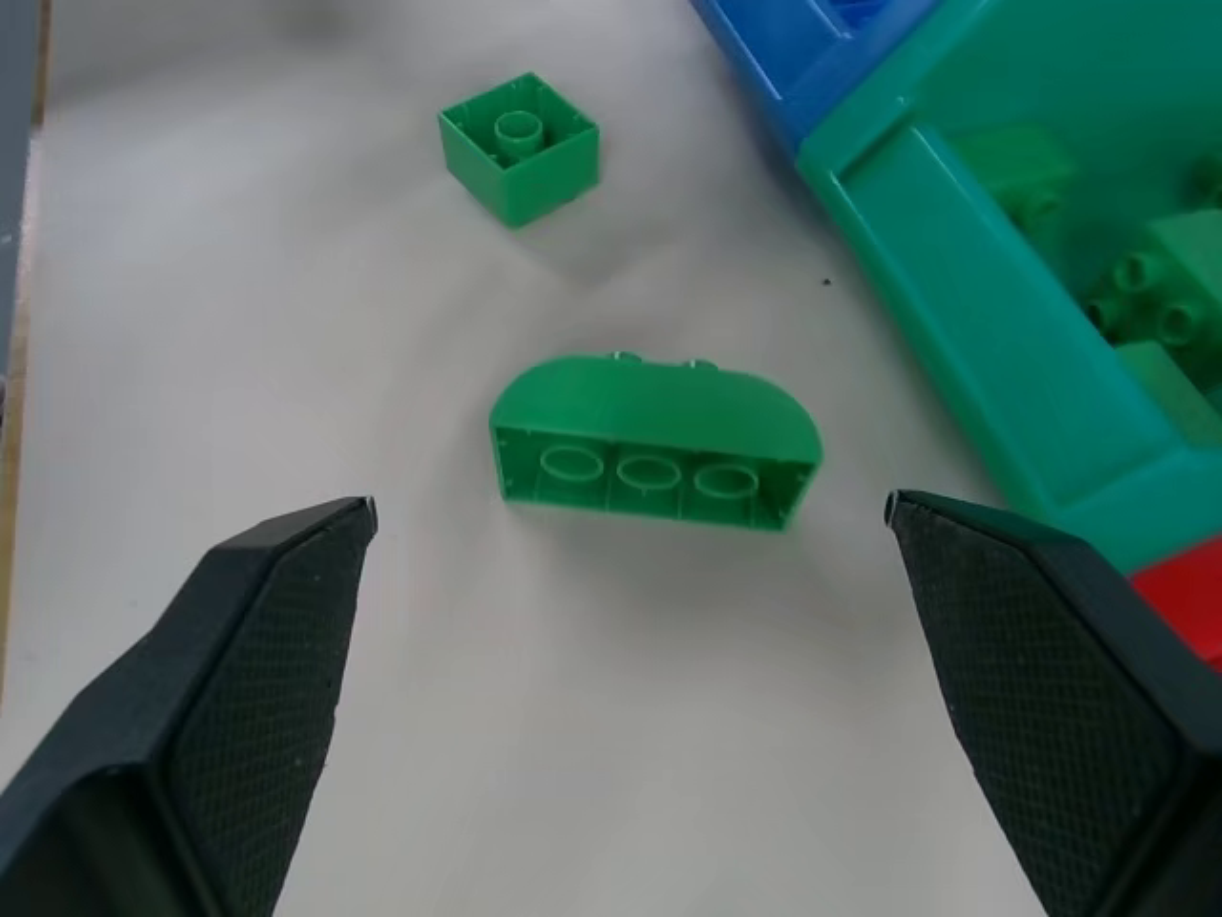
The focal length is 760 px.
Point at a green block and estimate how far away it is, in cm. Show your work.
Pixel: (520, 144)
Edge pixels: (458, 180), (584, 117)
Size in the image = √((584 − 458)² + (180 − 117)²) = 141 px
Physical size ≈ 4.0 cm
Distance from the camera = focal length × physical size ÷ size in the image = 760 × 4.0 ÷ 141 = 21.6 cm
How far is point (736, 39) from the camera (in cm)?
21.5
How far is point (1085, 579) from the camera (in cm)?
7.1
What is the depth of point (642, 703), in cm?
15.1
